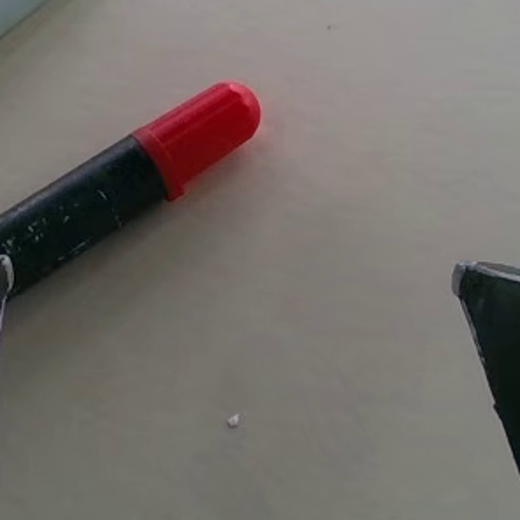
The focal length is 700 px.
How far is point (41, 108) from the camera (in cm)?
19.0
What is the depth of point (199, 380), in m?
0.144
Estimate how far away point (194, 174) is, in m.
0.174
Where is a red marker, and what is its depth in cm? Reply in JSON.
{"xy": [86, 204], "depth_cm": 16.5}
